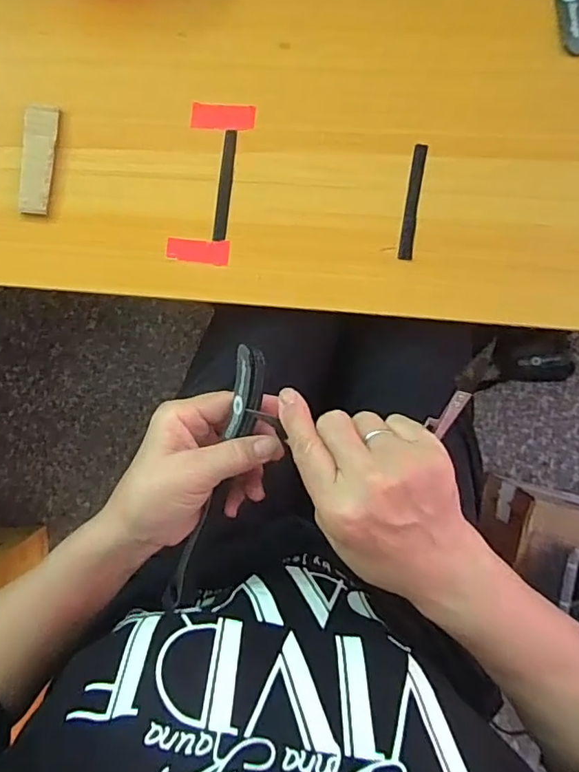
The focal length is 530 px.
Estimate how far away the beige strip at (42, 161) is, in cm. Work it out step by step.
Opposite edges: (43, 106), (32, 216)
Actual span ≈ 8.7 cm
Span in pixels = √((43 − 32)² + (216 − 106)²) = 111 px
Distance from the camera = focal length × actual span ÷ span in pixels = 530 × 8.7 ÷ 111 = 41.5 cm
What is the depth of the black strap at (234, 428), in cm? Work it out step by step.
Opposite edges: (253, 348), (177, 606)
Actual span ≈ 18.5 cm
Span in pixels = √((253 − 177)² + (606 − 348)²) = 269 px
Distance from the camera = focal length × actual span ÷ span in pixels = 530 × 18.5 ÷ 269 = 36.4 cm
